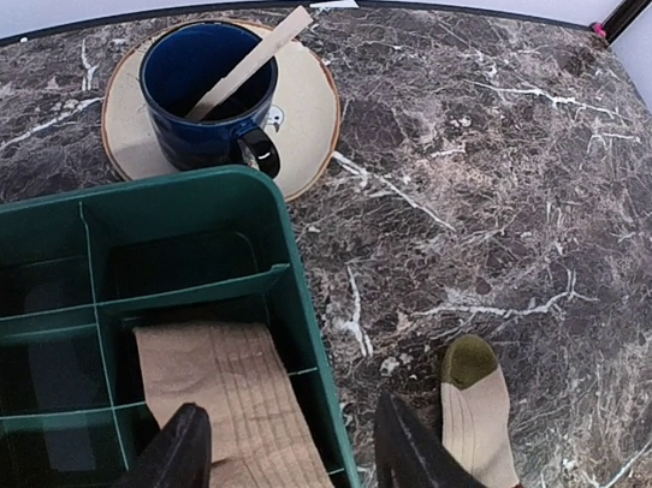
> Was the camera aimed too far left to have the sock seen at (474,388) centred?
Yes
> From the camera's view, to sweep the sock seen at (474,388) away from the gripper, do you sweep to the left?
No
